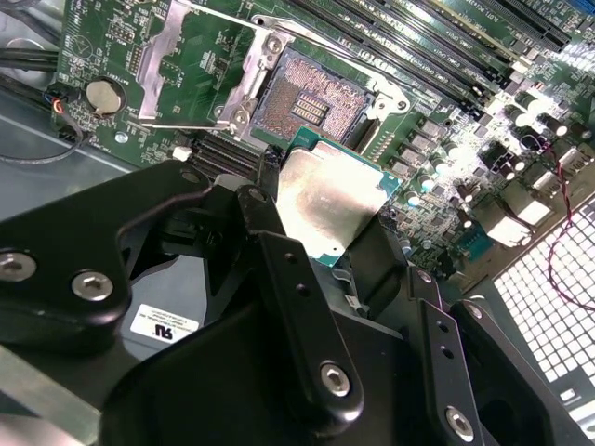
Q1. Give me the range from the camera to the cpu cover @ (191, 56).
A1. 208 mm

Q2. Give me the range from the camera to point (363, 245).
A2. 147 mm

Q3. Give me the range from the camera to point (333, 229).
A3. 151 mm

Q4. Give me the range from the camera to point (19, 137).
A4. 219 mm

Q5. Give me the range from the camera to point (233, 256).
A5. 102 mm

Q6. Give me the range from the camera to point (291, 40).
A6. 199 mm

